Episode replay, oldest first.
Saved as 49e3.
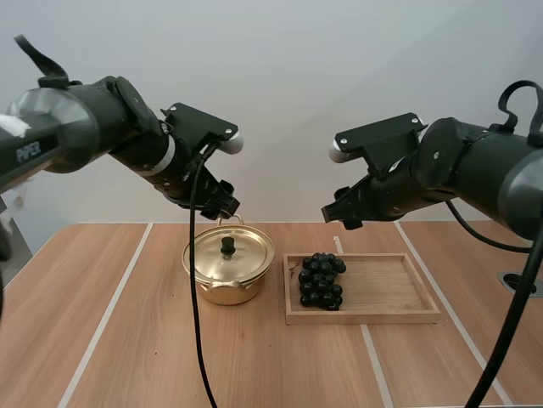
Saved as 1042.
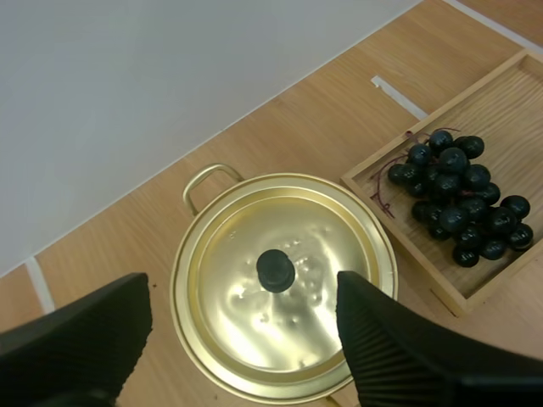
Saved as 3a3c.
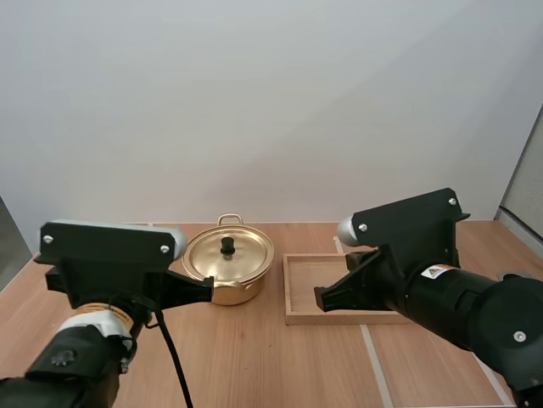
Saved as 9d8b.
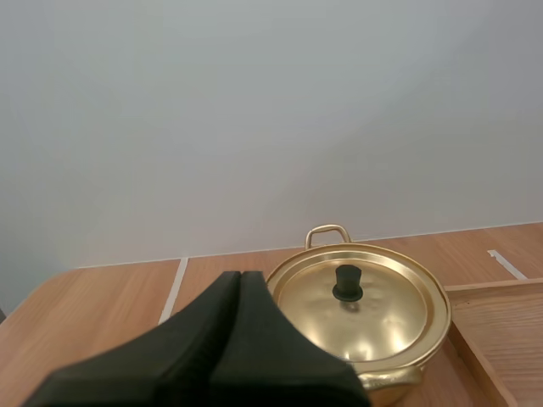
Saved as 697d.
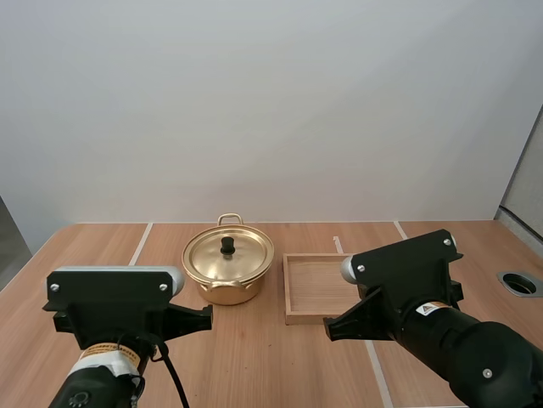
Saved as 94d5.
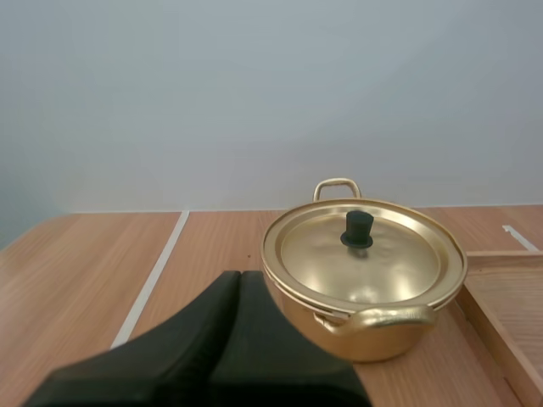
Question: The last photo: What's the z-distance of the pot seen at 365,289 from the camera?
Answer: around 23.9 cm

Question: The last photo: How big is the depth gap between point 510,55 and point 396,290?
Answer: around 16.4 cm

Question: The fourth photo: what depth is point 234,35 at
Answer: around 39.0 cm

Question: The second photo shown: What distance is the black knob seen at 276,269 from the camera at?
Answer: around 22.3 cm

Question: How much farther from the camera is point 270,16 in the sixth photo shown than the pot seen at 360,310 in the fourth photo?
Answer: 9.9 cm

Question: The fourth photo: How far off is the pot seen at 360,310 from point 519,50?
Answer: around 38.5 cm

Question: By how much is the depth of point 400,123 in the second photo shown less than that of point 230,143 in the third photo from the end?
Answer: 7.4 cm

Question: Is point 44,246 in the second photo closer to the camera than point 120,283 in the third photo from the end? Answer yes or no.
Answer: yes

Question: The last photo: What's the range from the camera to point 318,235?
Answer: around 30.2 cm

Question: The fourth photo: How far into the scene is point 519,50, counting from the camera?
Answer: around 40.9 cm

